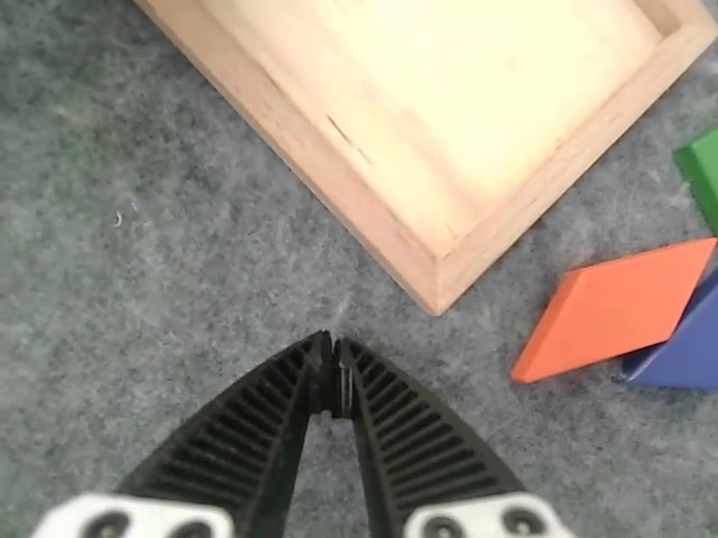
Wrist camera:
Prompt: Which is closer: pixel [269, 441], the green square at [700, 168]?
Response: Pixel [269, 441].

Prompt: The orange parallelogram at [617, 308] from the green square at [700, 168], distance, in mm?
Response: It comes to 53 mm.

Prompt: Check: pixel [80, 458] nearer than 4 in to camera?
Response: Nope.

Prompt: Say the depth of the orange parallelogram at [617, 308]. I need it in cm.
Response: It's roughly 14.4 cm from the lens.

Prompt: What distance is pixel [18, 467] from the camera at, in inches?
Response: Pixel [18, 467] sits about 4.9 in away.

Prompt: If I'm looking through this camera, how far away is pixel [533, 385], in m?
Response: Roughly 0.147 m from the viewpoint.

